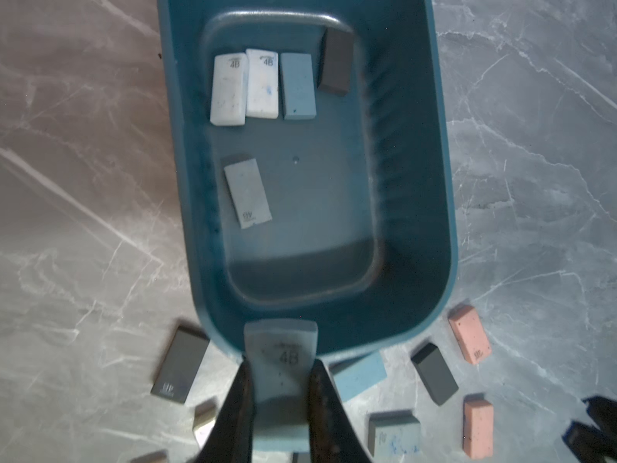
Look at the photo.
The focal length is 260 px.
1. Find which of the pale grey eraser seen at (282, 344) and the dark teal storage box seen at (442, 201) lies farther from the camera.
The dark teal storage box is more distant.
2. Which of these is closer to the viewer: the point at (464, 289) or the point at (285, 118)?
Looks like the point at (285, 118).
3. the depth at the point at (457, 155) (centimeters)?
The camera is 26.3cm from the point at (457, 155).
4. What's the as-the-crow-flies distance from the point at (285, 118) to the dark teal storage box seen at (442, 201) (centimeters)?
roughly 12.6cm
5. Estimate depth: the point at (574, 264). Measure in centimeters.
Roughly 31.1cm.
6. How far is the point at (574, 264) away from the pale grey eraser seen at (282, 344) (centimeters)?
Looks like 37.0cm.
7. From the camera, how far is the point at (35, 293) (centimeters)?
It's 15.6cm away.
8. i need the depth for the point at (11, 71)
Measure in centimeters.
15.0cm.
